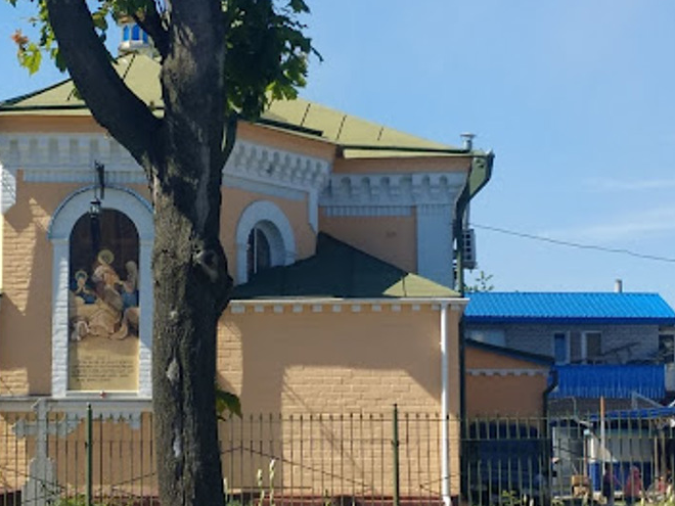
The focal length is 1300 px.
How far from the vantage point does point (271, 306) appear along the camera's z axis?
62.7 ft

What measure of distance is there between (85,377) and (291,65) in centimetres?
949

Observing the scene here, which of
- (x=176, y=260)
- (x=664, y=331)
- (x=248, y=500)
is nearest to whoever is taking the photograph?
(x=176, y=260)

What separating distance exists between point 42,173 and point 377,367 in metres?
5.70

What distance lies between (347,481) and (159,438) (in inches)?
391

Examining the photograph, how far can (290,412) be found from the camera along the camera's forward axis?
19.0m

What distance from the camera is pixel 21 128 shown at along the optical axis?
61.5 ft

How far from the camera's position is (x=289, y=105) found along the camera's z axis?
24.0 meters

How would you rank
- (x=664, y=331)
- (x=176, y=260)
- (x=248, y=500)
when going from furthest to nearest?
1. (x=664, y=331)
2. (x=248, y=500)
3. (x=176, y=260)

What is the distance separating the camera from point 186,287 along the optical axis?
8999 millimetres

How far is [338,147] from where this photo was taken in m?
21.7

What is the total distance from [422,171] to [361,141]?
134cm

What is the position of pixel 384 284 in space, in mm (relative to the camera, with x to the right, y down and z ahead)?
(694, 476, 19500)

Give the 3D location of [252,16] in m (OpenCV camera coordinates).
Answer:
(-0.67, -1.84, 10.15)

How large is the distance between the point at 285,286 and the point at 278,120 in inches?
131

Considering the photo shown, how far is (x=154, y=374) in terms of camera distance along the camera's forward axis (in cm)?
903

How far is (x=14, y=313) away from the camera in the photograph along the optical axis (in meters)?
18.8

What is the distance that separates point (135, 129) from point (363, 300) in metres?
9.94

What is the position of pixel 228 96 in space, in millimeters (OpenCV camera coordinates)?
(-889, -1276, 10570)

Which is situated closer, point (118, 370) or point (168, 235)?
point (168, 235)

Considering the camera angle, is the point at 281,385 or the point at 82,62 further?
the point at 281,385

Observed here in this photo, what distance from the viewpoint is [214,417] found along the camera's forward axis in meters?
8.97
